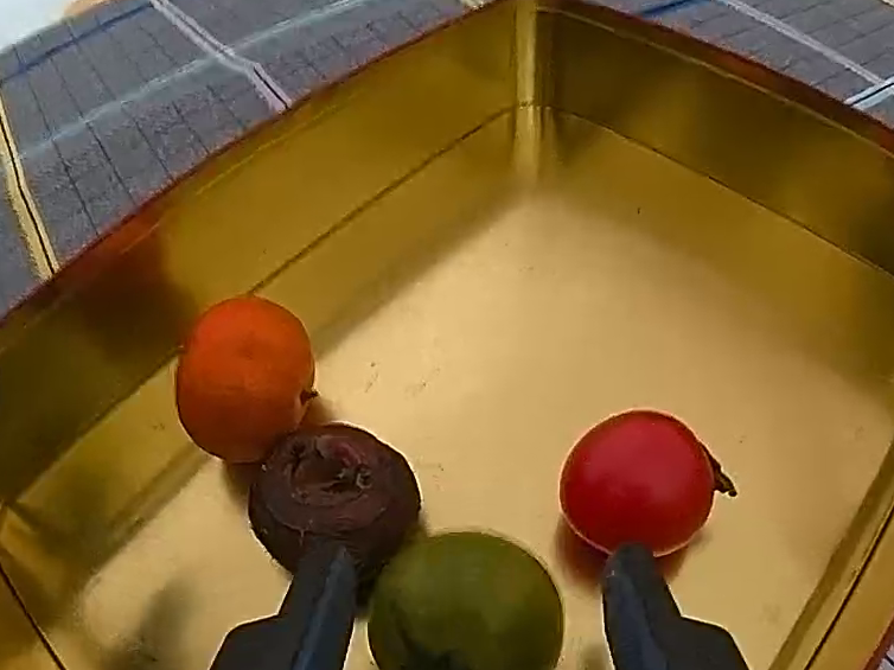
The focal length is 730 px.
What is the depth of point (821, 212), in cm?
20.2
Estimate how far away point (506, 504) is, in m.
0.166
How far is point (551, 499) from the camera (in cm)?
16.6
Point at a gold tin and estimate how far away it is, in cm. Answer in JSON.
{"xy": [720, 81], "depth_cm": 19.9}
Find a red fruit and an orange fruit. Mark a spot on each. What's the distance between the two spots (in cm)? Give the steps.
Red fruit: pixel (637, 480), depth ≈ 13.9 cm
Orange fruit: pixel (242, 377), depth ≈ 14.9 cm
Offset in the image plane ≈ 8.3 cm
Depth offset = 14.9 - 13.9 = 1.0 cm
Straight-line distance = √(offset in the image plane² + depth offset²) = √(8.3² + 1.0²) = 8.4 cm
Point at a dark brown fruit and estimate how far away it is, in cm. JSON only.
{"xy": [334, 490], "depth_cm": 14.5}
